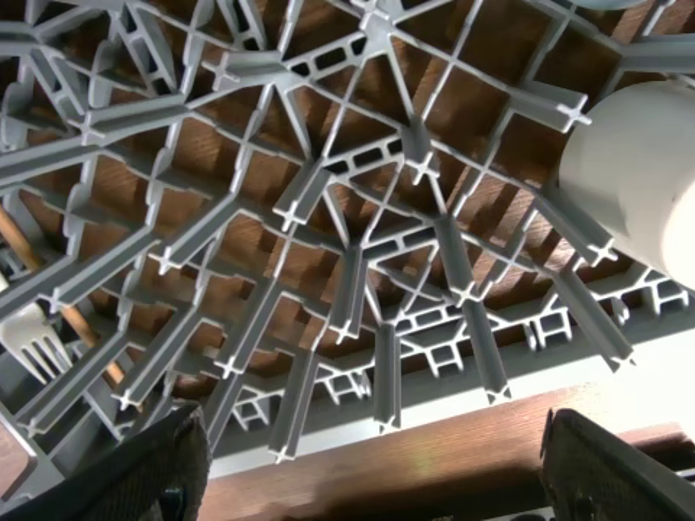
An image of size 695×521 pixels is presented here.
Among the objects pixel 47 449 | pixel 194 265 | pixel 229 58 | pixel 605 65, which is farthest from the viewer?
pixel 47 449

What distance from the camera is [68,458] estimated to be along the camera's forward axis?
1.003 feet

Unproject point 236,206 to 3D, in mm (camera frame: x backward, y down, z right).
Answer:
(-251, -29, -58)

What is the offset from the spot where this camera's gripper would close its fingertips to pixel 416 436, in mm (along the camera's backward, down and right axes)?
(-240, 91, 44)

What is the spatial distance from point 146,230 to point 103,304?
7.7 cm

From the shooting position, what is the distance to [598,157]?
0.624ft

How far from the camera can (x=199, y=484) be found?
0.093 meters

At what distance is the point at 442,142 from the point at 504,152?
3.4cm

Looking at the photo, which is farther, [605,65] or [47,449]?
[47,449]

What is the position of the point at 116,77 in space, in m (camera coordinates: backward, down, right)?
(-0.234, -0.089, -0.112)

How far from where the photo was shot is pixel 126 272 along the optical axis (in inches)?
11.22

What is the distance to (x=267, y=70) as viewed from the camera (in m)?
0.215

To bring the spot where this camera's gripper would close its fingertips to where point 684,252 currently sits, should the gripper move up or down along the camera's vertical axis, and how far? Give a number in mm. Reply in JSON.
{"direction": "up", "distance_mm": 37}

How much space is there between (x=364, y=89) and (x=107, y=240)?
0.176 metres

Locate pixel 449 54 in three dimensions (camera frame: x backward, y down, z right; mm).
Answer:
(-209, -93, 46)

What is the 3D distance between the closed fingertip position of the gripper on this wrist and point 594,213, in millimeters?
149

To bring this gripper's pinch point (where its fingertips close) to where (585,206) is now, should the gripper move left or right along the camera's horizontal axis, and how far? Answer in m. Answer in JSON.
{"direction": "right", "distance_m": 0.099}

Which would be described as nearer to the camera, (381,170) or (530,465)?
(381,170)

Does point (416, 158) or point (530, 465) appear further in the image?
point (530, 465)

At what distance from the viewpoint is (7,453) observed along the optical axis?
37.4 centimetres

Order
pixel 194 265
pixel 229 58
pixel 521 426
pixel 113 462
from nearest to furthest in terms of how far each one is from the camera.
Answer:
pixel 113 462 → pixel 229 58 → pixel 194 265 → pixel 521 426

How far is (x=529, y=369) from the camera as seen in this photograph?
0.273 metres

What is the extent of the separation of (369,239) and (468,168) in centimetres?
6.5

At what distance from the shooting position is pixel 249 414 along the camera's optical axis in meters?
0.316

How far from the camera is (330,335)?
0.299 meters

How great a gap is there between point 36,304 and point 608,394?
14.50 inches

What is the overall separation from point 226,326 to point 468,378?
151 mm
